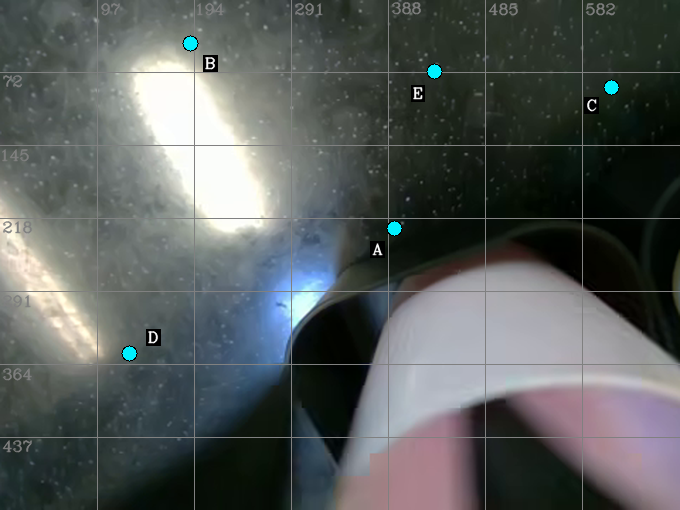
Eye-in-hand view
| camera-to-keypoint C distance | 12.5 centimeters |
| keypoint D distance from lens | 16.4 centimeters |
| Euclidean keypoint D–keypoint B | 10.5 centimeters |
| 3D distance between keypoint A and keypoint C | 7.3 centimeters |
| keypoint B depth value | 13.1 centimeters |
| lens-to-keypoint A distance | 14.2 centimeters |
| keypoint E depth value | 12.9 centimeters |
